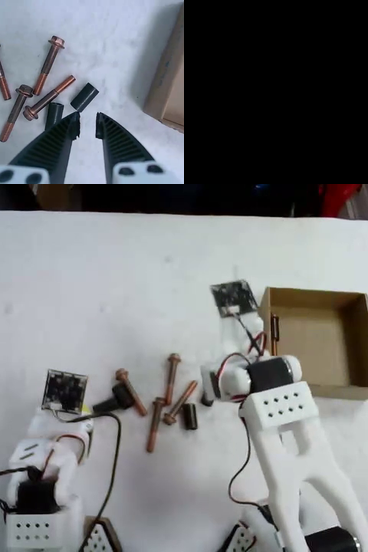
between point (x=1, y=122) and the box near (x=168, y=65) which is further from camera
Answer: point (x=1, y=122)
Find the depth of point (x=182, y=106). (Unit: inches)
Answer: 8.5
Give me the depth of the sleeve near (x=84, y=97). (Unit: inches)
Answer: 8.2
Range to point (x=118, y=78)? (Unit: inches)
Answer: 8.7
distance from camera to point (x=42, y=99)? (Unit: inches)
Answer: 8.6
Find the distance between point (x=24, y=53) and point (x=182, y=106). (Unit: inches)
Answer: 8.5
